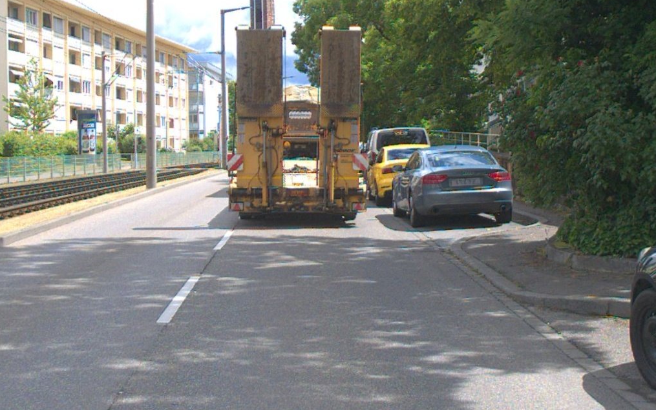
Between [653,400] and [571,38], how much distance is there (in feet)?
21.9

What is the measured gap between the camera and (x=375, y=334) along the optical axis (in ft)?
28.0

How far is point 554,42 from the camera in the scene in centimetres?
1253

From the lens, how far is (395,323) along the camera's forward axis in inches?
353

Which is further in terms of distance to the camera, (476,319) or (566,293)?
(566,293)

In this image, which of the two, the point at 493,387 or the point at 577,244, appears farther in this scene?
the point at 577,244

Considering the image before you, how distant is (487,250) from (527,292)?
12.5 feet

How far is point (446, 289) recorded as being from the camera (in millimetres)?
10881

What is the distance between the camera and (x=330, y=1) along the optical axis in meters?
41.3

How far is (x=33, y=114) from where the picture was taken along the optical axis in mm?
75652

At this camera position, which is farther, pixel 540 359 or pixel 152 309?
pixel 152 309

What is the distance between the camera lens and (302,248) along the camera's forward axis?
1528cm

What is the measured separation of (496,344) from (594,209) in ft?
14.8

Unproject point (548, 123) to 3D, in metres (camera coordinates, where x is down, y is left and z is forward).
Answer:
(-0.83, -2.33, 11.04)

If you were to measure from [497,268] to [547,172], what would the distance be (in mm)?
1870

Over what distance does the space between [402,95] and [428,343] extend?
106 feet

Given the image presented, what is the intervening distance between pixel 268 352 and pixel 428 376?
4.39 feet

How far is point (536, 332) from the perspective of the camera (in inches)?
335

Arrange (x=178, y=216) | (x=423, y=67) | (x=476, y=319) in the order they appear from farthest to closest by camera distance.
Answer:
1. (x=423, y=67)
2. (x=178, y=216)
3. (x=476, y=319)

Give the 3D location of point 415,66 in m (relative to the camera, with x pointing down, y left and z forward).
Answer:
(-4.96, -3.31, 39.07)

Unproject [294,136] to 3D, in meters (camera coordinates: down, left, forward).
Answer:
(-1.86, 0.95, 29.60)

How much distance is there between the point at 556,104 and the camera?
11.3 m

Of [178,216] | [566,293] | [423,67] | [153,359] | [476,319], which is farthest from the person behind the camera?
[423,67]
